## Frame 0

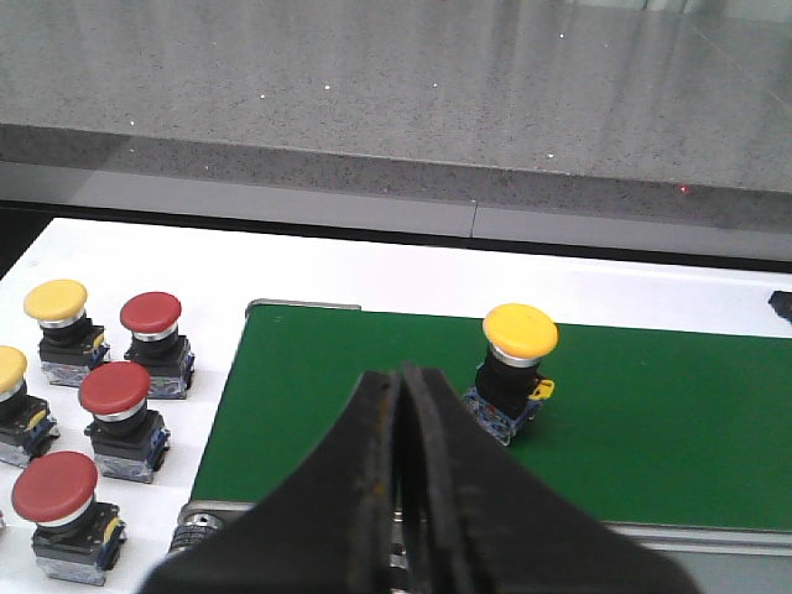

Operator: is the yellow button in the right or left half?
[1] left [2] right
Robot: 2
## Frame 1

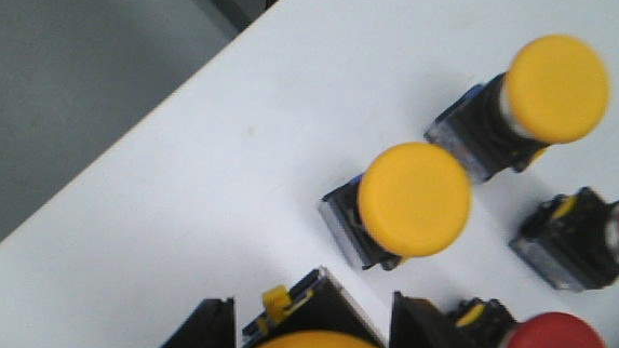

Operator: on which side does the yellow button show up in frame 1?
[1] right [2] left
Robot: 1
